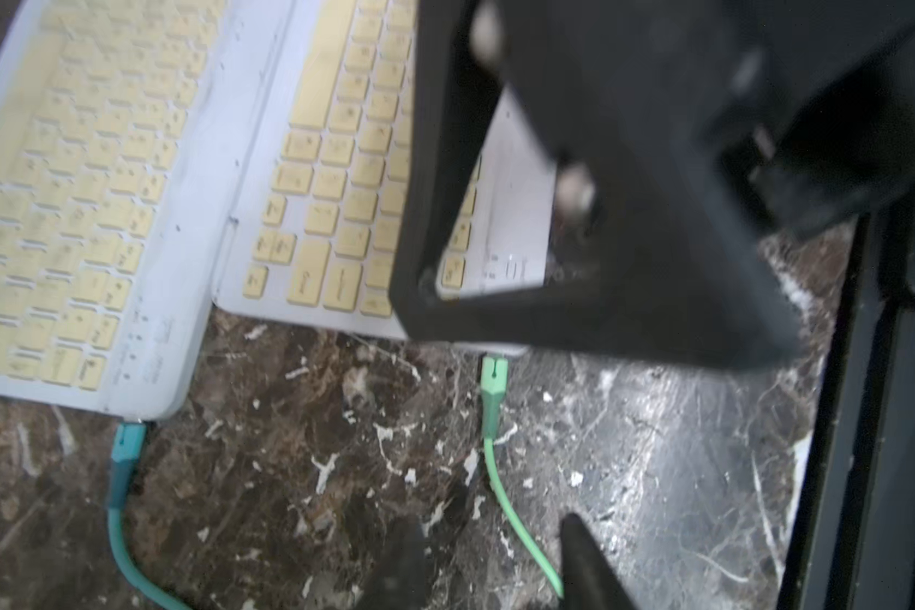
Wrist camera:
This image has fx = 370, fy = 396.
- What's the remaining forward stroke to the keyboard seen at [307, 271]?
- In the pointing direction, the distance still to close between the jaws and the keyboard seen at [307, 271] is 3.8 in.
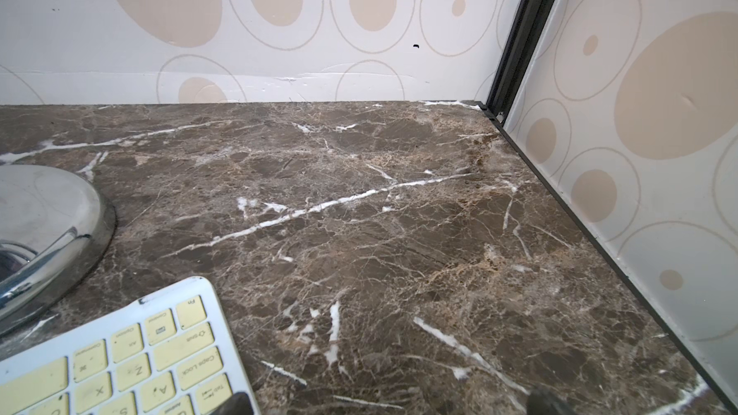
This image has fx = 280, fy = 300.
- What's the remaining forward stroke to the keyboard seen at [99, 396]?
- In the pointing direction, the distance still to close between the jaws and the keyboard seen at [99, 396] is 1.2 in.
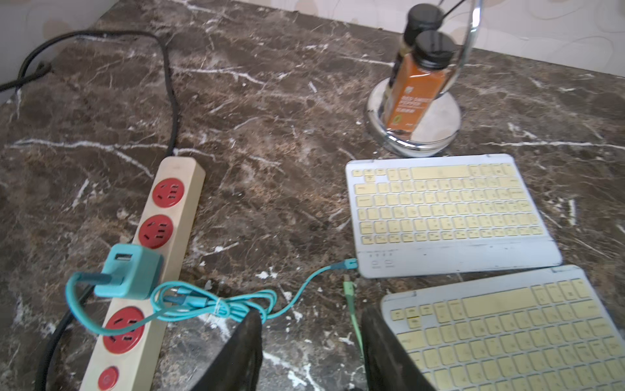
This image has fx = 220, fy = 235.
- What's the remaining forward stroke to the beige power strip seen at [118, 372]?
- In the pointing direction, the distance still to close between the jaws and the beige power strip seen at [118, 372] is 1.7 in.
